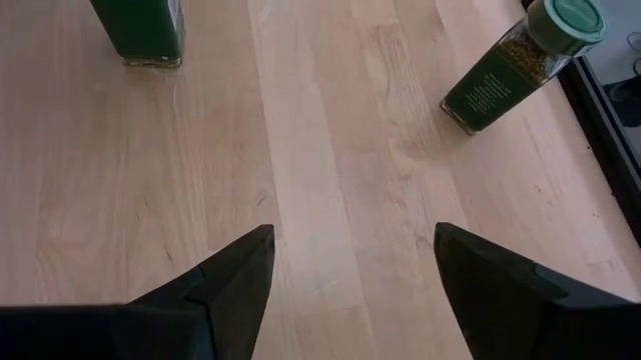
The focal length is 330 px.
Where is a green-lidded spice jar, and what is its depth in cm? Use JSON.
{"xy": [562, 26], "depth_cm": 18.2}
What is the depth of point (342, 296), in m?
0.210
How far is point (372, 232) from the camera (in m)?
0.229
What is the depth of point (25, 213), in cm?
18.8
